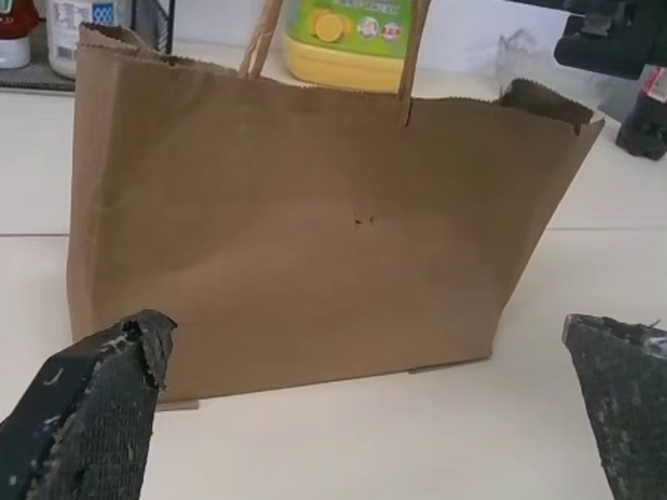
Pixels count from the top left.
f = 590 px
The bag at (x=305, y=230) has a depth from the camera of 23.7 centimeters.
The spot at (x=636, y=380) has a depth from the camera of 8.1 centimeters.
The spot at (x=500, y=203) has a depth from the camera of 27.2 centimeters.
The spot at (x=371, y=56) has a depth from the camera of 65.1 centimeters.
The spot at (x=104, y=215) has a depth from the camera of 20.0 centimeters.
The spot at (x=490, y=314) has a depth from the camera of 30.5 centimeters.
